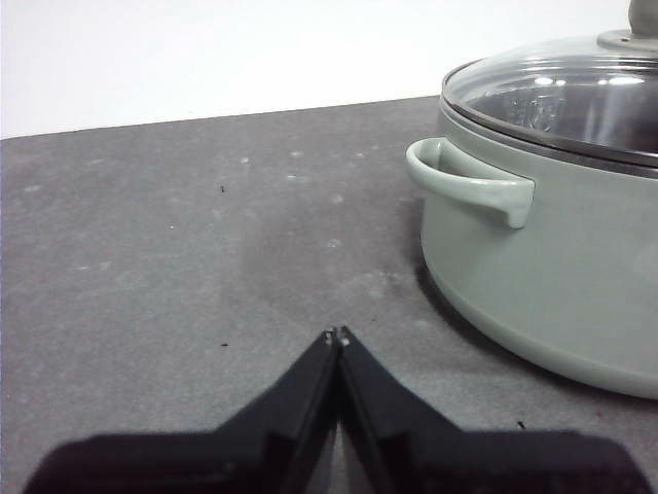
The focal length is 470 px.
I want the one farther from the camera, the spot at column 298, row 101 or the spot at column 188, row 337. The spot at column 298, row 101.
How far into the scene is the spot at column 473, row 365, counting from the camera? About 0.281 meters.
If I'm looking through this camera, how far away is the spot at column 87, row 414? About 0.260 meters.
Can you tell how far the spot at column 14, row 279 is from the camera? About 0.373 meters.
What distance is the spot at column 227, row 245 from the camera at? About 0.410 meters.
I'd like the distance from the camera to the spot at column 132, row 253. About 0.401 meters.
For the log: distance between the spot at column 132, row 253 and the spot at column 188, row 337? About 0.130 meters.
What is the distance between the spot at column 87, row 414 and the spot at column 298, row 101, measured point to point? About 0.621 meters.
